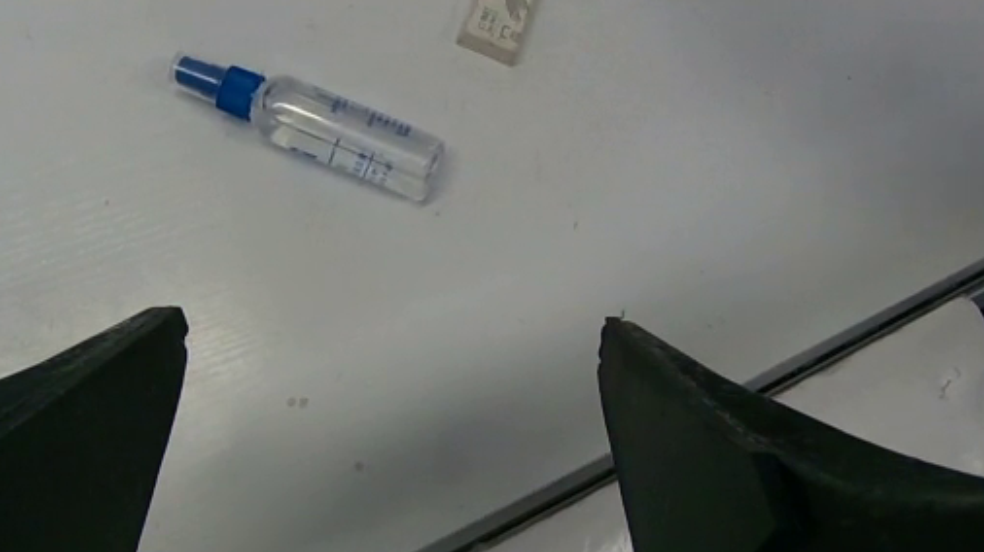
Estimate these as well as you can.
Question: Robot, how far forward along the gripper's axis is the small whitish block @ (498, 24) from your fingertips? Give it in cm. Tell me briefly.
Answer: Looks like 25.1 cm.

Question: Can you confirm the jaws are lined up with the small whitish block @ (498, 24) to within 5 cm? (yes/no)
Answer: No.

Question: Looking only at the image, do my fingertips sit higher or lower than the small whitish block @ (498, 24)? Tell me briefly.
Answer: The fingertips are lower in the image.

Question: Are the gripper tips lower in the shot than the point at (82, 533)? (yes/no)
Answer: No.

